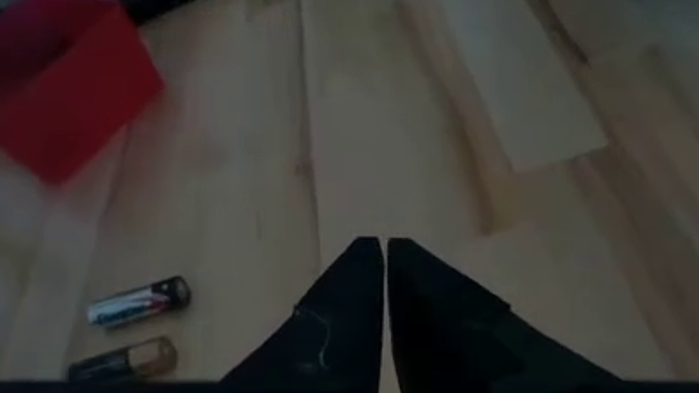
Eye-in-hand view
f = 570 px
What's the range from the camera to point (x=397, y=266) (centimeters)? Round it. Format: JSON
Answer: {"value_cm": 9}
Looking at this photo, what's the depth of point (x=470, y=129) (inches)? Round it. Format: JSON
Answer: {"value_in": 11}
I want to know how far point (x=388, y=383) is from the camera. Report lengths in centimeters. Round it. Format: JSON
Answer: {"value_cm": 21}
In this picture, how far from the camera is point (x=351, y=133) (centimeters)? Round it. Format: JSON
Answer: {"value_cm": 31}
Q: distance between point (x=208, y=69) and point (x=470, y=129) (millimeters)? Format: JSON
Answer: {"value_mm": 218}
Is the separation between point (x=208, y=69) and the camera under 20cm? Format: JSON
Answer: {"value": false}
